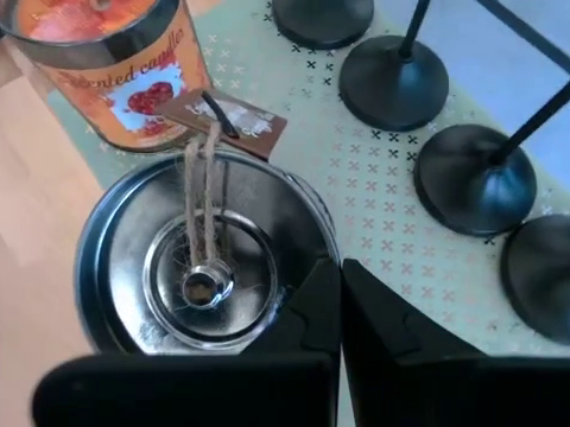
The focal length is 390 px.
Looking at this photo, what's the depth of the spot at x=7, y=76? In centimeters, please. 41.6 cm, roughly.
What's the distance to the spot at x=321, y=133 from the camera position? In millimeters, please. Roughly 233 mm.
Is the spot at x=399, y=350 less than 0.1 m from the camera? Yes.
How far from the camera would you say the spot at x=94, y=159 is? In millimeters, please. Somewhere near 381 mm.
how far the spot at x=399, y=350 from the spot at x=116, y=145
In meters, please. I'd say 0.220 m.
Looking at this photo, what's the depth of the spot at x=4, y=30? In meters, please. I'd say 0.154 m.
